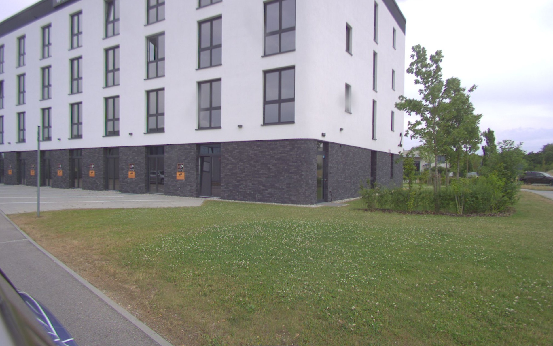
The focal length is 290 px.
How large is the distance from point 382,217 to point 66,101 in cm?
2340

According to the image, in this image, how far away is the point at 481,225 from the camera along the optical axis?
24.3 feet

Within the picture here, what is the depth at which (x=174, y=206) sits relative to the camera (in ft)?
41.3

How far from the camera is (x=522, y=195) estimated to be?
11.0 metres

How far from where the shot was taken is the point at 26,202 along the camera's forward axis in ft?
45.4

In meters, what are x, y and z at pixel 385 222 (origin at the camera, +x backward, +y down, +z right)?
(-8.01, 1.36, 3.15)

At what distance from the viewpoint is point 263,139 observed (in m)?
13.6

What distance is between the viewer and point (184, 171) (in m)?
15.9

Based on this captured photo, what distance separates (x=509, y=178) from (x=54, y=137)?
28.3 meters

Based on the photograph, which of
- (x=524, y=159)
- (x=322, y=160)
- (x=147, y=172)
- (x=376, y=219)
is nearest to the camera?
(x=376, y=219)

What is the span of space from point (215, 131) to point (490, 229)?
11932 mm

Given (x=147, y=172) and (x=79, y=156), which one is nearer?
(x=147, y=172)

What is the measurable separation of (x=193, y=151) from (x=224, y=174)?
7.93 feet

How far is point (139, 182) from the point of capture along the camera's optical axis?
1758cm

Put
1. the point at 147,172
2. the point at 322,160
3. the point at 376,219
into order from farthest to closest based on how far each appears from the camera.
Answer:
the point at 147,172, the point at 322,160, the point at 376,219

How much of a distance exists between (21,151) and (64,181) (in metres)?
7.18

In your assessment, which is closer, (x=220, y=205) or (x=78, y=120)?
(x=220, y=205)

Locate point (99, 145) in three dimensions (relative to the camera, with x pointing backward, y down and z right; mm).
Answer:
(-19502, -1744, -11712)

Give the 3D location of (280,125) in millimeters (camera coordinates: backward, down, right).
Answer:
(-13199, -2086, 372)

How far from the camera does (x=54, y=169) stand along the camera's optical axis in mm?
22178

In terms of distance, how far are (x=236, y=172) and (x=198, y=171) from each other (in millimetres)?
2617

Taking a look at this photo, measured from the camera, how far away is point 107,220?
8803mm
